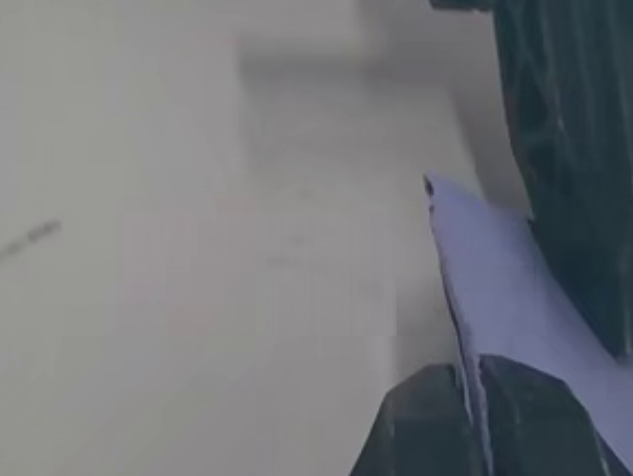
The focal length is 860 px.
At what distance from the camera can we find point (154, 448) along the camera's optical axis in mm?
115

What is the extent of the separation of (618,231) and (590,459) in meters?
0.07

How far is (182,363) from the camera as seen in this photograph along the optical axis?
0.12 meters

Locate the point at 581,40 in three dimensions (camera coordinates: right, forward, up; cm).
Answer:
(4.2, 13.4, 3.1)

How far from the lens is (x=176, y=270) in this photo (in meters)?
0.13

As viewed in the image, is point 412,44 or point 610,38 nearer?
point 610,38

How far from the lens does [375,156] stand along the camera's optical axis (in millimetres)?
159

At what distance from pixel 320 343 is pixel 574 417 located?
2.37 inches

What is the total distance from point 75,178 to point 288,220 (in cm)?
3.4

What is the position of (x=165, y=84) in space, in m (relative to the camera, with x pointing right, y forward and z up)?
(-0.027, 0.159, 0.027)

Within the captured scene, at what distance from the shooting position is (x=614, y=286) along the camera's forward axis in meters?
0.13

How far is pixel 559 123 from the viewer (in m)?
0.13

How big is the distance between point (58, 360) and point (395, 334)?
0.164 ft

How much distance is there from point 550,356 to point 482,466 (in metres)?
0.06

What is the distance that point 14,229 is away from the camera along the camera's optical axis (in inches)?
5.22

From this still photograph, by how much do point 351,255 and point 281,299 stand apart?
1.5 centimetres

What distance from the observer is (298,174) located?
0.15m

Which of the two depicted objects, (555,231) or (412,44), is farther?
(412,44)

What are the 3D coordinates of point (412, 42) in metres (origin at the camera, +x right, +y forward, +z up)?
(0.021, 0.183, 0.041)

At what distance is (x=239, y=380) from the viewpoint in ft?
0.41
